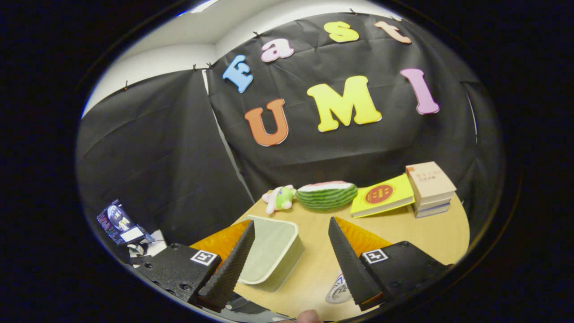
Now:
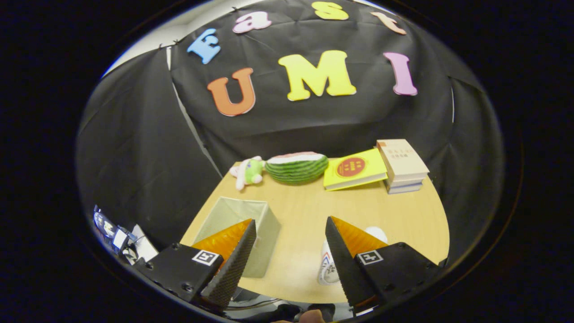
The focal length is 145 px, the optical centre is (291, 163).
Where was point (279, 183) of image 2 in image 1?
[308, 210]
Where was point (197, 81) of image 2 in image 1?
[235, 109]
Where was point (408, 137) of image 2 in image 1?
[437, 159]
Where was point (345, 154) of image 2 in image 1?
[374, 182]
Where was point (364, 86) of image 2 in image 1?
[388, 110]
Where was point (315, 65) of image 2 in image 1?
[341, 94]
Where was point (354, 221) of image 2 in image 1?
hidden
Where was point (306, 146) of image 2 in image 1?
[337, 176]
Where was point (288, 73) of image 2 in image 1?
[316, 104]
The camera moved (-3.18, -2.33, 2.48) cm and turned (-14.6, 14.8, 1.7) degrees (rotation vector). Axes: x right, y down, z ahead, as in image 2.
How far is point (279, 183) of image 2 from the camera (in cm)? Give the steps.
Same point in image 1: (308, 210)
Lens distortion: too large to triangulate
Estimated depth ≈ 71.7 cm
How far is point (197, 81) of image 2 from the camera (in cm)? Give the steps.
Same point in image 1: (235, 109)
Lens distortion: too large to triangulate
Estimated depth ≈ 65.3 cm
